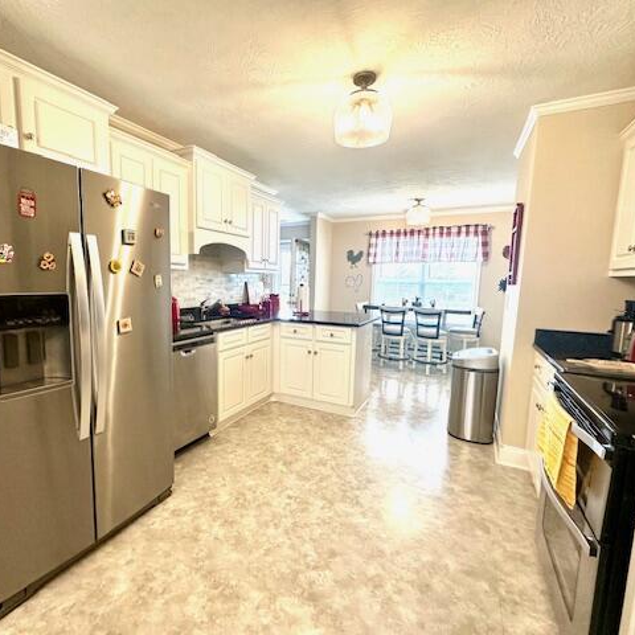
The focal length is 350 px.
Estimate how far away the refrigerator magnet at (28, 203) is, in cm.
131.2
